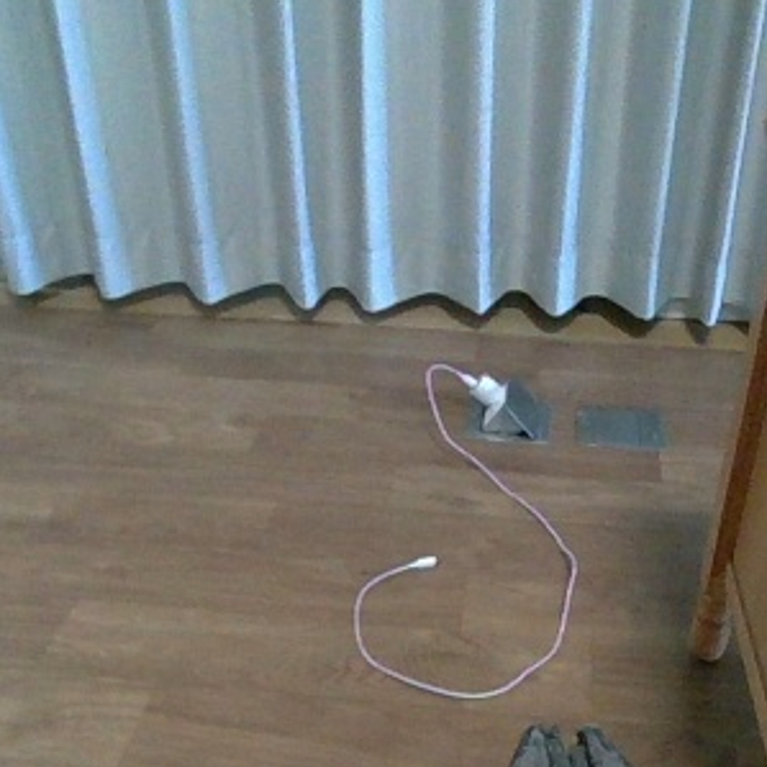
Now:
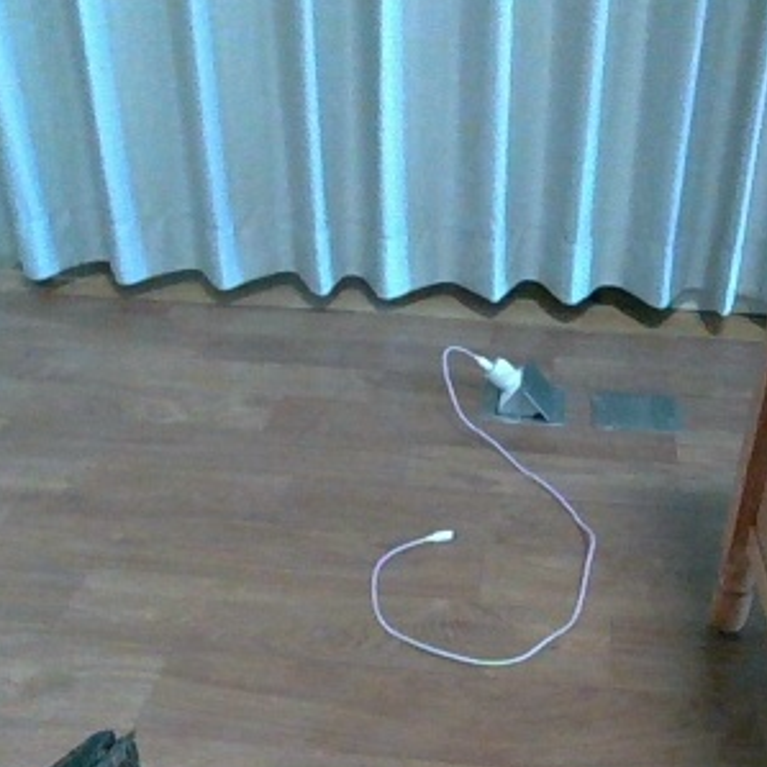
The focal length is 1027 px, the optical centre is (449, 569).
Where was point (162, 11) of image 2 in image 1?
[143, 27]
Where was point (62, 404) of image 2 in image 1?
[48, 425]
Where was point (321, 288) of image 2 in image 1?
[307, 300]
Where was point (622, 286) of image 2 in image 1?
[608, 296]
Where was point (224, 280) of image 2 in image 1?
[209, 294]
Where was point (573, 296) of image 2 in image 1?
[558, 307]
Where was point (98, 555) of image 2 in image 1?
[83, 586]
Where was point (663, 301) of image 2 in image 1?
[648, 312]
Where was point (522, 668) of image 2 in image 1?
[502, 700]
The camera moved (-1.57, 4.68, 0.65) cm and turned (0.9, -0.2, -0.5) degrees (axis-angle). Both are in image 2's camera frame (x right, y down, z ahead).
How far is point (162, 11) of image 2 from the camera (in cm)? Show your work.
Same point in image 1: (143, 27)
Lens distortion: small
Corrected for the turn = (143, 27) rotated by (-0.9, 0.2, 0.5) degrees = (154, 45)
Parallax in y = 45 − 11 = 34 px
Pixels from centre = 45 − 569 = -524 px
Depth = (focal length × move down − pixels from centre × move ahead) ÷ parallax = (1027 × 4.68 − (-524) × 0.65) ÷ 34 = (4806.36 − (-340.6)) ÷ 34 = 5146.96 ÷ 34 = 151.4 cm
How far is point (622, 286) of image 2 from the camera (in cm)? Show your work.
Same point in image 1: (608, 296)
Lens distortion: small
Corrected for the turn = (608, 296) rotated by (-0.9, 0.2, 0.5) degrees = (613, 314)
Parallax in y = 314 − 286 = 28 px
Pixels from centre = 314 − 569 = -255 px
Depth = (focal length × move down − pixels from centre × move ahead) ÷ parallax = (1027 × 4.68 − (-255) × 0.65) ÷ 28 = (4806.36 − (-165.75)) ÷ 28 = 4972.11 ÷ 28 = 177.6 cm
